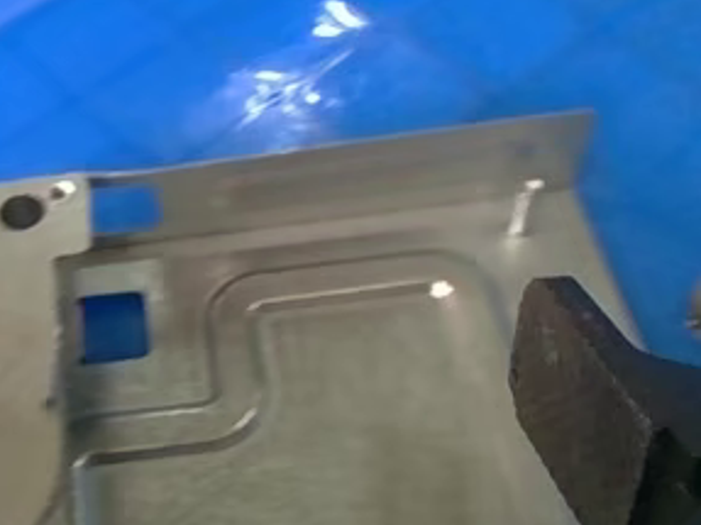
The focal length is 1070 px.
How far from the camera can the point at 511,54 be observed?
30.5 centimetres

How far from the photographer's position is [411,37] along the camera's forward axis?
1.018 ft

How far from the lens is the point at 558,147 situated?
0.831ft

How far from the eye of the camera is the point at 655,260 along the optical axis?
0.853 ft

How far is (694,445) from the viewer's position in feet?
0.417

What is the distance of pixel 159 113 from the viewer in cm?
29.3

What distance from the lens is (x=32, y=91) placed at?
0.983 feet

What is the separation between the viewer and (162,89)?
0.980 feet
